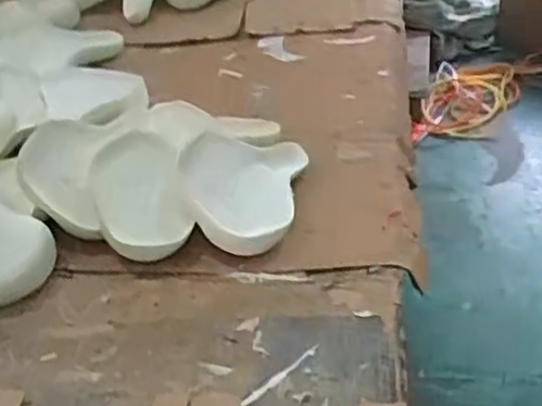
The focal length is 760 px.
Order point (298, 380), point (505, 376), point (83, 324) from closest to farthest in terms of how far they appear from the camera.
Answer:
point (298, 380) → point (83, 324) → point (505, 376)

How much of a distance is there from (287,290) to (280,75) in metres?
0.637

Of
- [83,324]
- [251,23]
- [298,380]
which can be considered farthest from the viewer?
[251,23]

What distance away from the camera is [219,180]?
107.9 centimetres

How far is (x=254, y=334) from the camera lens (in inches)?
37.60

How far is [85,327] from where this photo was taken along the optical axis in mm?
996

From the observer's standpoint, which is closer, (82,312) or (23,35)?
(82,312)

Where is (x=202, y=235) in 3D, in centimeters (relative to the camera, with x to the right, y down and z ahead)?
(-10.1, 4.7, 110.9)

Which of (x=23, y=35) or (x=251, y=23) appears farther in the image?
(x=251, y=23)

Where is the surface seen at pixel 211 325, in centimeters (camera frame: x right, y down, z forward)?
(-7.8, 16.0, 98.6)

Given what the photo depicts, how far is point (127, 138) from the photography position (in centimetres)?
115.9

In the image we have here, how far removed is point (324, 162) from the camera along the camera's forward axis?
4.032 ft

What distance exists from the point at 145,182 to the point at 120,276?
5.84 inches

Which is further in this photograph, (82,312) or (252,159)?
(252,159)

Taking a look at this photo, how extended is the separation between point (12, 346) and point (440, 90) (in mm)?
2154

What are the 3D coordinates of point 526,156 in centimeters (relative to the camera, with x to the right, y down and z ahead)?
(82.4, -14.9, 246.9)

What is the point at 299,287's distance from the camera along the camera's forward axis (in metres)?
1.036

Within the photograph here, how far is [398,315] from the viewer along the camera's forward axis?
0.977 metres

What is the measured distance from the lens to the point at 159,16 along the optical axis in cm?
181.3

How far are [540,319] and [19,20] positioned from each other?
1.463 metres

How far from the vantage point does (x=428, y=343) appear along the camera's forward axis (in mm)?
1815

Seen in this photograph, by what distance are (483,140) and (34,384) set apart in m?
1.968

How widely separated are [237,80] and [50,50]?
0.533m
